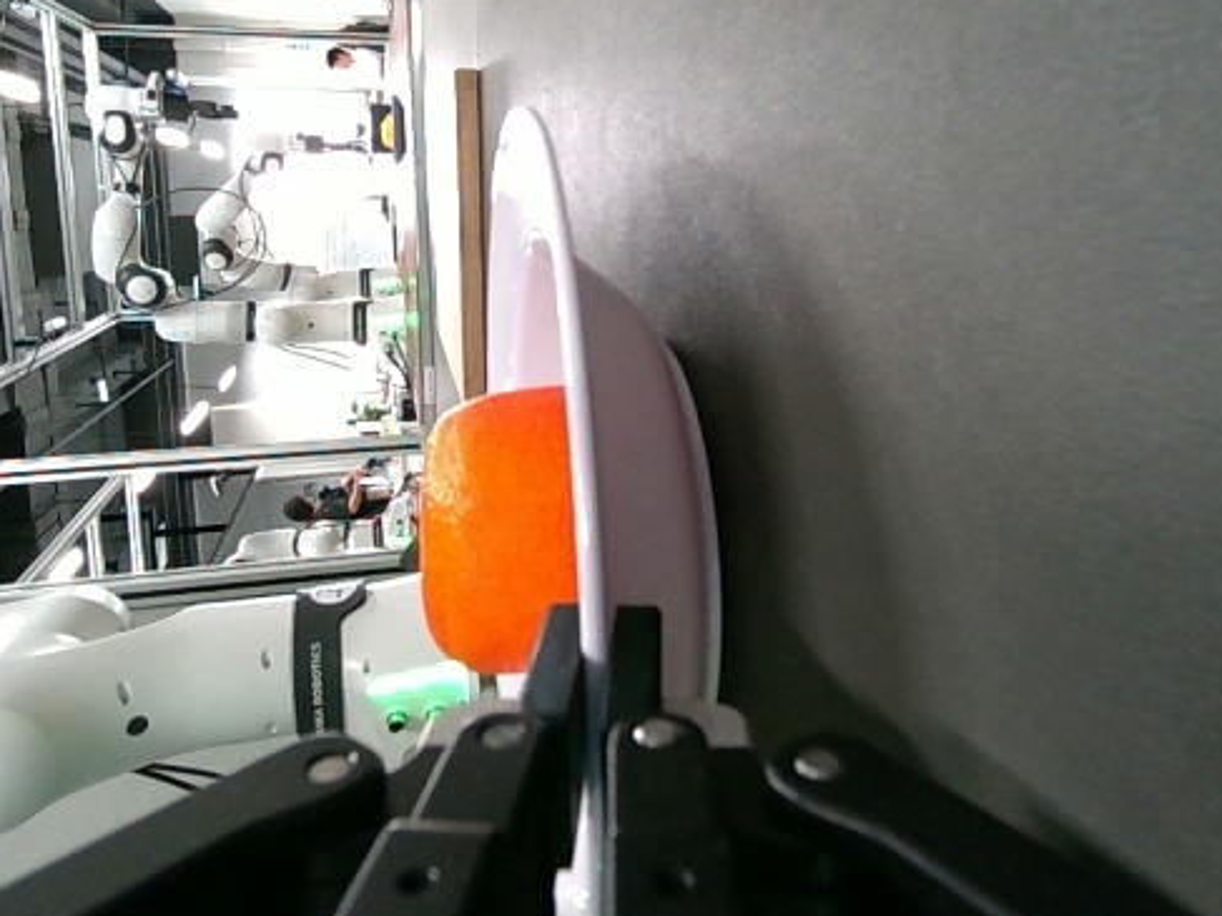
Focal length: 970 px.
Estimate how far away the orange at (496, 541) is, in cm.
21.4
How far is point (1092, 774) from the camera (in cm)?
10.1
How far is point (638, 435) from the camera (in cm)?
17.2
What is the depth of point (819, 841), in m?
0.10
